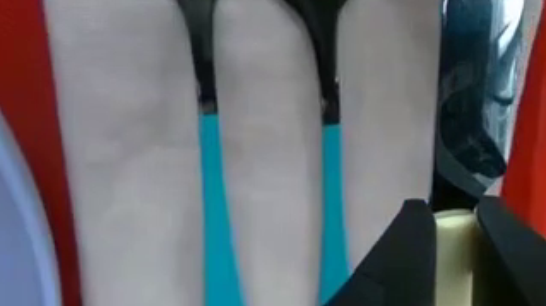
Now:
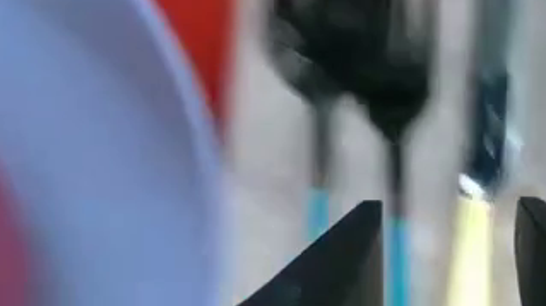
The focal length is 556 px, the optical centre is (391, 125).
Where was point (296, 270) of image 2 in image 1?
on the gripper
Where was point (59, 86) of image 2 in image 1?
out of view
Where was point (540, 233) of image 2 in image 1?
on the gripper
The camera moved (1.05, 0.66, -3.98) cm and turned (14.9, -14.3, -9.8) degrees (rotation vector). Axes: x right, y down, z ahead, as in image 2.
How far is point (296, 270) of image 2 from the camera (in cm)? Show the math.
Same point in image 1: it moves with the camera, so can't triangulate
Depth ~ 7.4 cm
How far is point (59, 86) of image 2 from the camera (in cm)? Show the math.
Same point in image 1: out of view, so can't triangulate
Depth ~ 19.3 cm
